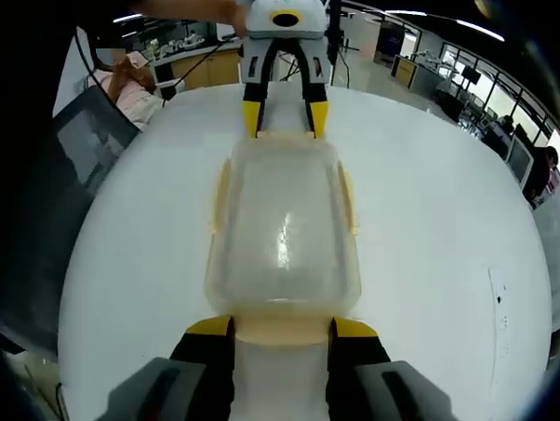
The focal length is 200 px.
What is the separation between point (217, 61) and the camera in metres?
1.269

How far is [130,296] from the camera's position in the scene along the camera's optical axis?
12.9cm

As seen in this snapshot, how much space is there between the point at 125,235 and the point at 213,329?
16.2cm

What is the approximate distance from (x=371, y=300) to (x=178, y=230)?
0.610ft

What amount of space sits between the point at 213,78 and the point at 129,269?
182.7 centimetres

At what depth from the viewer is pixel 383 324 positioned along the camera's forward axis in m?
0.125

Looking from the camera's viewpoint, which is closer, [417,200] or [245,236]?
[245,236]

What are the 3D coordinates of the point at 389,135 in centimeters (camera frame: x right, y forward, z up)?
(18.6, 28.2, 13.1)

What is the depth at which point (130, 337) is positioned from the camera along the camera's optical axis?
0.351ft

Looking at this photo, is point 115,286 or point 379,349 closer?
point 379,349

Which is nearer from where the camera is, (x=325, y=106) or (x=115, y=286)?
(x=115, y=286)

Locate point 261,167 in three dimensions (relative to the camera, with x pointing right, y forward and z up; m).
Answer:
(-0.019, 0.198, 0.045)

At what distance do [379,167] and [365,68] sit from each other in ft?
17.441

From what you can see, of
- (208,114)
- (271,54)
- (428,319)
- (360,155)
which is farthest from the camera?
(208,114)

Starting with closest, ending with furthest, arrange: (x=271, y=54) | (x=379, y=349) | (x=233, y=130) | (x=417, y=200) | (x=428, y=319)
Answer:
(x=379, y=349) → (x=428, y=319) → (x=271, y=54) → (x=417, y=200) → (x=233, y=130)

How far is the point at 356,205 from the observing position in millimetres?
187

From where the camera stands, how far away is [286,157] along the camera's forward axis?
20.4 centimetres

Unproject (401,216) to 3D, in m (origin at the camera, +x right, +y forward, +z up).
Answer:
(0.133, 0.186, -0.005)

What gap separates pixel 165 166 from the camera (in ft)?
0.734

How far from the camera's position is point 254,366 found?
108mm

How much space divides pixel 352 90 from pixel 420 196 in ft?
1.121

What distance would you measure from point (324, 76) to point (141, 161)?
10.56 inches

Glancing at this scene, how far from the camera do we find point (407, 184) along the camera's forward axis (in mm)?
216
